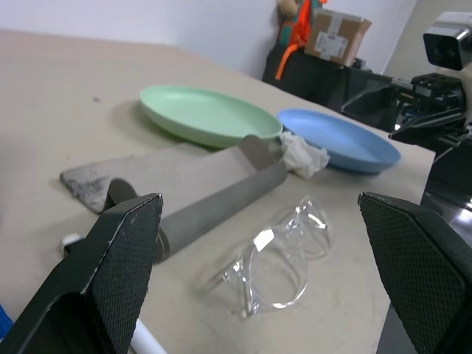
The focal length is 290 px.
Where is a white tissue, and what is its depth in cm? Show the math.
Location: (304, 158)
Opposite edges: (282, 147), (323, 168)
Size in the image = √((323 − 282)² + (168 − 147)²) = 46 px
Actual size ≈ 5.1 cm
Distance = focal length × actual size ÷ size in the image = 290 × 5.1 ÷ 46 = 32.2 cm
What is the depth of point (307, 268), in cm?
19.0
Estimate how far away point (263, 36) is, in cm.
117.0
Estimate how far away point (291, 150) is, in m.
0.309
